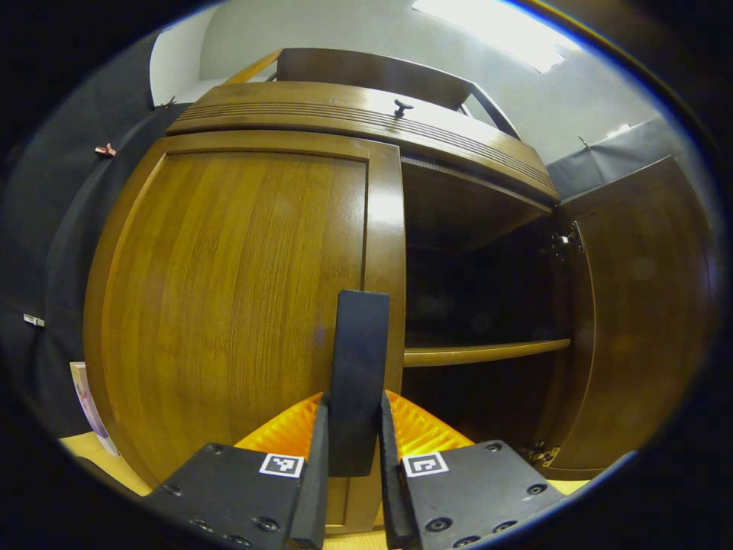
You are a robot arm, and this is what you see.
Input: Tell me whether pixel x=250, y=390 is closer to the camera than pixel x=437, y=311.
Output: Yes.
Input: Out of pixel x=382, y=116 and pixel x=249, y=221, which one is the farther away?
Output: That's pixel x=382, y=116.
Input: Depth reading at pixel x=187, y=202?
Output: Roughly 15.8 centimeters.
